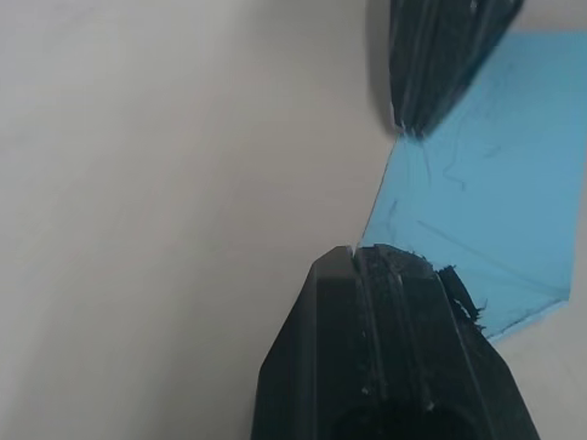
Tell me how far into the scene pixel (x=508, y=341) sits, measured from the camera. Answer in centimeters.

8.4 centimeters.

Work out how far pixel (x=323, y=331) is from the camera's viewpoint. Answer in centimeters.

6.3 centimeters.

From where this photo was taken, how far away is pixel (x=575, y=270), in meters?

0.090 meters.

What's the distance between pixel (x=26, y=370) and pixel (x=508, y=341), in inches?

3.5 inches.

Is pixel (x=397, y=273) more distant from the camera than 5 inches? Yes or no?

No.

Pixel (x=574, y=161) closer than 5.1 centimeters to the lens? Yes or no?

No.

